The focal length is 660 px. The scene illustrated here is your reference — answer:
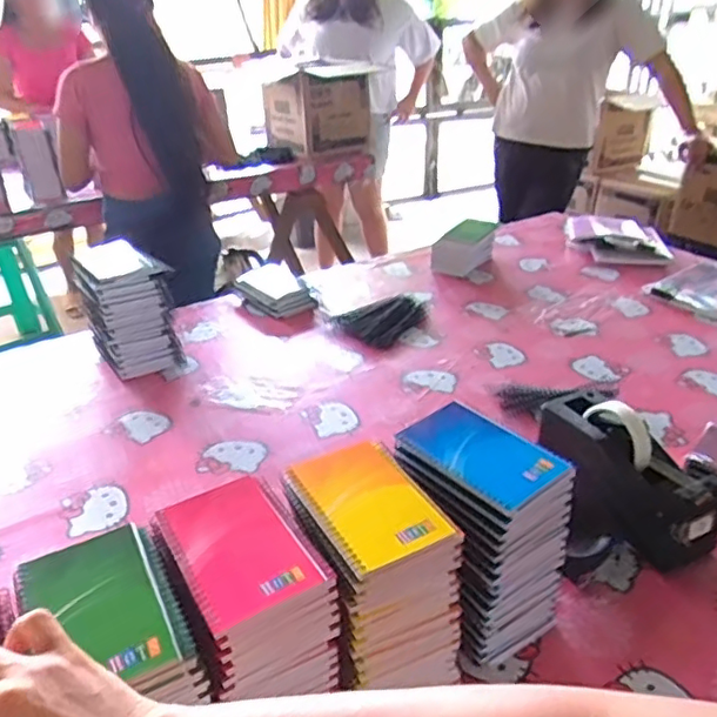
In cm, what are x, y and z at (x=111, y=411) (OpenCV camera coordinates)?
(-35.0, 7.6, 94.1)

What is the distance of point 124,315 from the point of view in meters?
0.995

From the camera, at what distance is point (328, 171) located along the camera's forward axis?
7.670 feet

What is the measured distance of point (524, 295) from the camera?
4.185 ft

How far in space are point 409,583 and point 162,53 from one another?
1.608 metres

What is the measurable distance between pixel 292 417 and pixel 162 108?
45.26 inches

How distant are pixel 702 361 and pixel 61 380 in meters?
1.022

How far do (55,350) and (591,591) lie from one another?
0.995 m

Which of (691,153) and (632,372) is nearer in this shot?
(632,372)

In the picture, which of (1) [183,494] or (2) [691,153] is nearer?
(1) [183,494]

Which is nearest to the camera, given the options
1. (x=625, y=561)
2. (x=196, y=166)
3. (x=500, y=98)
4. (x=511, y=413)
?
(x=625, y=561)

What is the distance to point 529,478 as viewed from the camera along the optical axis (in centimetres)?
54.0

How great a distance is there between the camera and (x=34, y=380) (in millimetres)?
1075

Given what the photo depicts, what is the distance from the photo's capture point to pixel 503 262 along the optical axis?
1.420m

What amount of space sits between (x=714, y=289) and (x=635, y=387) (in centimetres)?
46.4

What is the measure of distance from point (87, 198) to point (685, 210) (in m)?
1.896

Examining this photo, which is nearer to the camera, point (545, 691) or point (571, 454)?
point (545, 691)

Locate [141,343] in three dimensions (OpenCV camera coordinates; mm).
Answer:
(-329, -22, 1010)

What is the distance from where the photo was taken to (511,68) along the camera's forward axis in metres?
2.305

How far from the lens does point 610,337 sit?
3.626 ft

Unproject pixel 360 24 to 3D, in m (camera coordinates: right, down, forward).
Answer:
(0.007, -1.336, 2.657)

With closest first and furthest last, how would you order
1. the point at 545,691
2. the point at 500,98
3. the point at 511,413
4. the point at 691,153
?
1. the point at 545,691
2. the point at 511,413
3. the point at 691,153
4. the point at 500,98

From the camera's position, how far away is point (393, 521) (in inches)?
19.71
